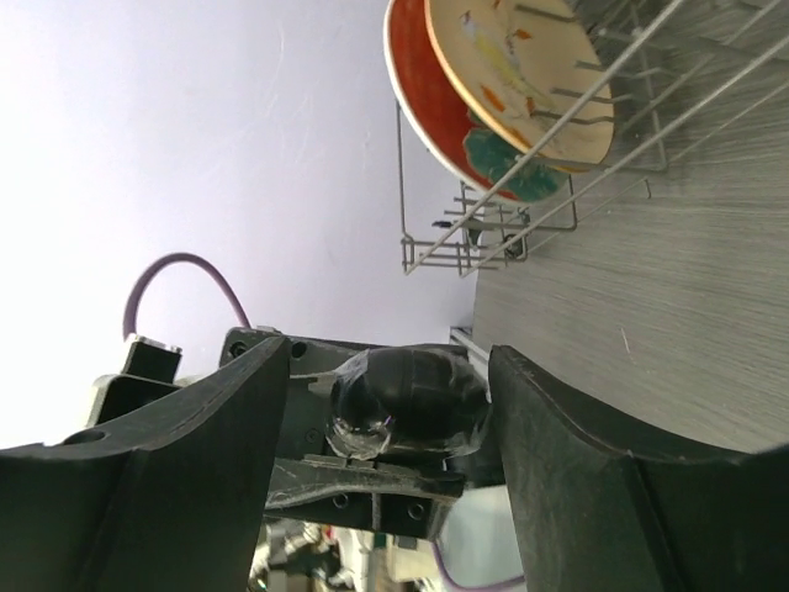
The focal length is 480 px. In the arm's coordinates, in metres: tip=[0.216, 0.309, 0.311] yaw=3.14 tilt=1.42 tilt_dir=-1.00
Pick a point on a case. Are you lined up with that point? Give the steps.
Case: pixel (413, 400)
Going straight down, the gripper lands: right of the image
Error right in the image ≈ 0.034 m (measured in the arm's xy plane; from this camera angle, the point appears left of the landing spot)
Error up in the image ≈ -0.011 m
Image right, in the arm's axes = (cos(yaw), sin(yaw)) = (cos(3.14), sin(3.14)) = (-1.000, 0.002)
Image up, in the arm's axes = (-sin(yaw), cos(yaw)) = (-0.002, -1.000)
Move = error right × image right + error up × image up = 0.034 × (-1.000, 0.002) + (-0.011) × (-0.002, -1.000) = (-0.034, 0.011) m
Target = tip + move = (0.216, 0.309) + (-0.034, 0.011) = (0.182, 0.320) m
Length of the move = √((-0.034)² + 0.011²) = 0.036 m
Lined up (within 0.02 m)? 0.036 ≥ 0.02, so no
